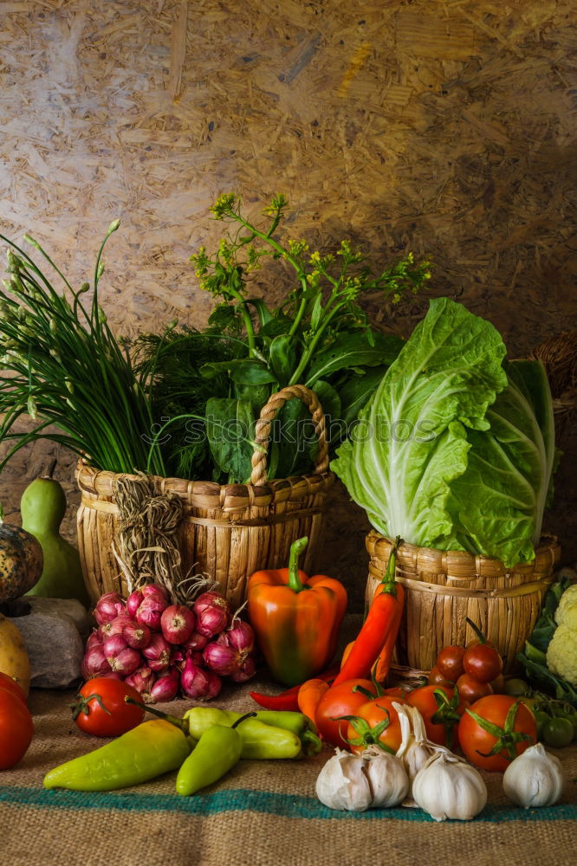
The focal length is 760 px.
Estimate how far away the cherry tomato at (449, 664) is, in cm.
201.6
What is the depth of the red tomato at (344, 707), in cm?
188.1
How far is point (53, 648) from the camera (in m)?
2.230
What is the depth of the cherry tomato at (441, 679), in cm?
202.5
